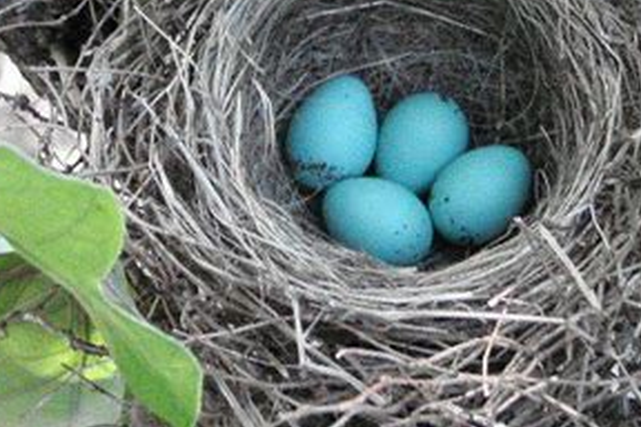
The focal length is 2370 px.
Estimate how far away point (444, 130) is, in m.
0.571
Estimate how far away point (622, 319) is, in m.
0.449
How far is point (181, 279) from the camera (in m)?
0.459
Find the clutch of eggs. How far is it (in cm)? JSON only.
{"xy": [403, 172], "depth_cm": 57.5}
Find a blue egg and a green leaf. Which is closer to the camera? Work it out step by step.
Blue egg: at (332, 134), depth ≈ 55.5 cm
Green leaf: at (38, 385), depth ≈ 49.9 cm
Comparison: 49.9 < 55.5
Closer to the camera: green leaf
